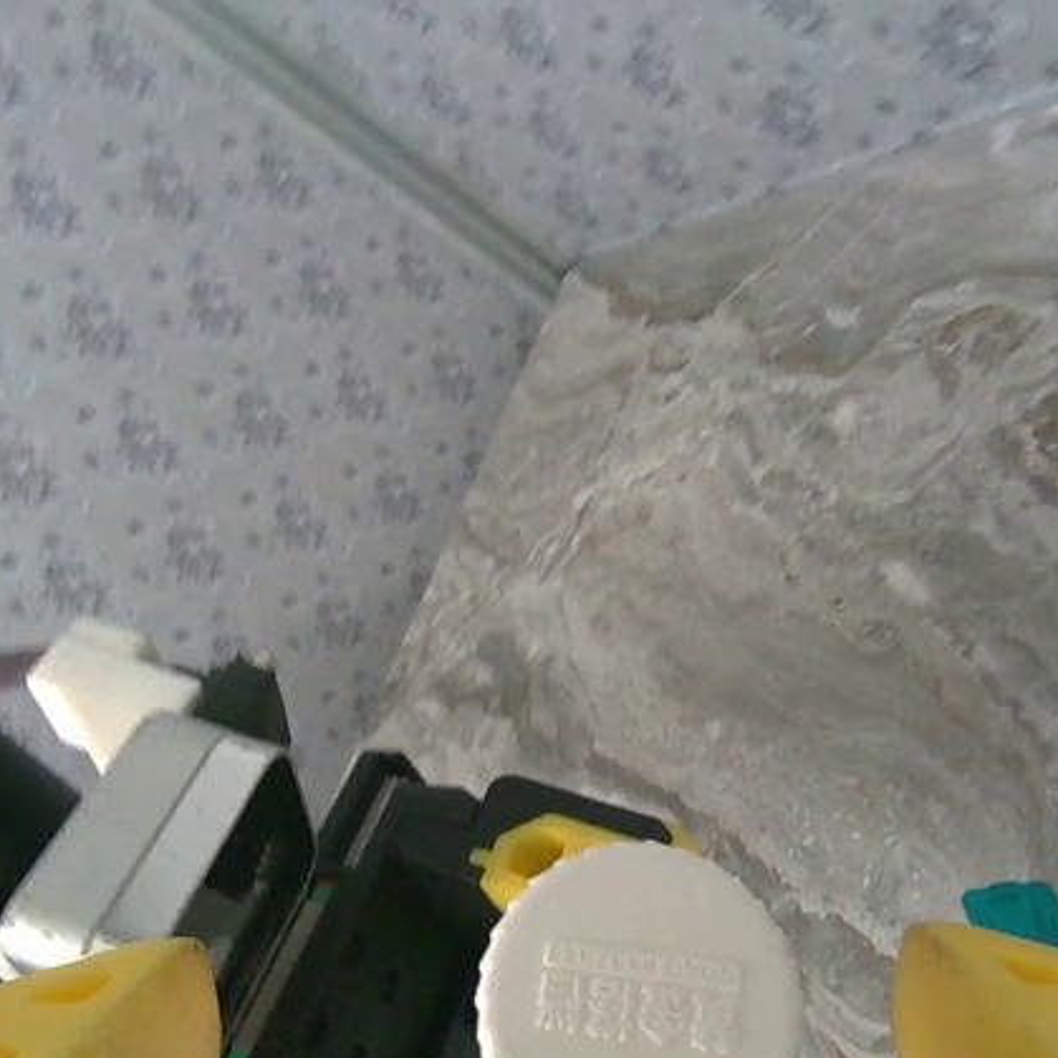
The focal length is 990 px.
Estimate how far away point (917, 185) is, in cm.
52.6
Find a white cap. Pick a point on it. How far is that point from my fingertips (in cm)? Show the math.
Where the fingertips would meet: at (554, 980), depth ≈ 9.3 cm
White cap: at (637, 978), depth ≈ 12.5 cm
Ahead = object depth - fingertip depth = 12.5 - 9.3 = 3.2 cm
Right of the fingertips ≈ 1.1 cm
Down from the fingertips ≈ 1.2 cm
Straight-line distance = √(ahead² + right² + down²) = √(3.2² + 1.1² + 1.2²) = 3.6 cm
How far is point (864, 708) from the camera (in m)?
0.414
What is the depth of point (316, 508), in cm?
79.3
